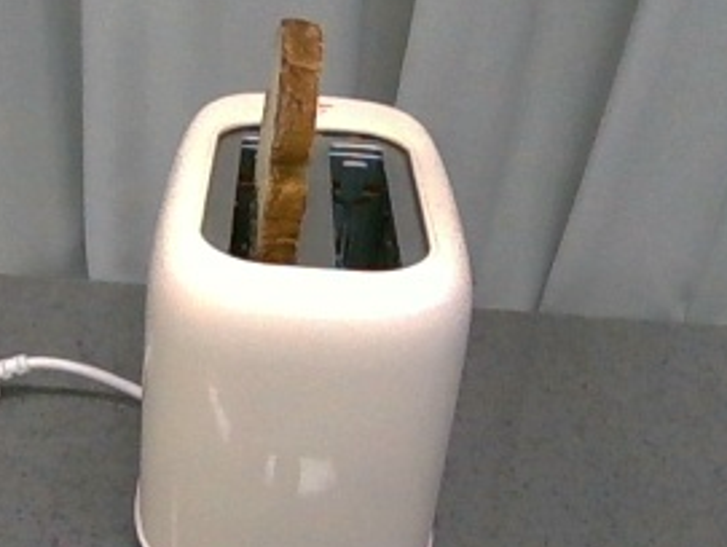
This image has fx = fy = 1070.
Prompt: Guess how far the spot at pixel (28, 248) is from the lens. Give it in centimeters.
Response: 70.8 centimeters

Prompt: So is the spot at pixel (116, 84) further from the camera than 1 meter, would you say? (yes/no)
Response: no

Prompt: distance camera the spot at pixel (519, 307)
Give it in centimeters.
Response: 74.1 centimeters

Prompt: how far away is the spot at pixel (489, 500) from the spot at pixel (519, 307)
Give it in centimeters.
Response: 21.3 centimeters

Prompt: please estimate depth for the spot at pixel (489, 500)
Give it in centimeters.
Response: 55.4 centimeters

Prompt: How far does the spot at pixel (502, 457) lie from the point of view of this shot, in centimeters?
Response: 59.0 centimeters

